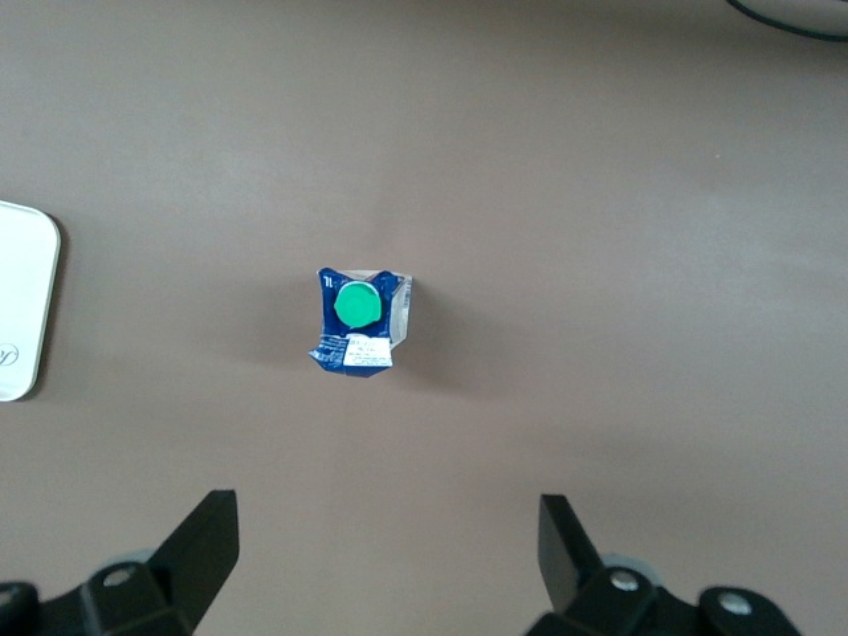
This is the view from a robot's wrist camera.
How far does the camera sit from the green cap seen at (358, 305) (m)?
0.377 meters or so.

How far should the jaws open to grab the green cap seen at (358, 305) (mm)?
35 millimeters

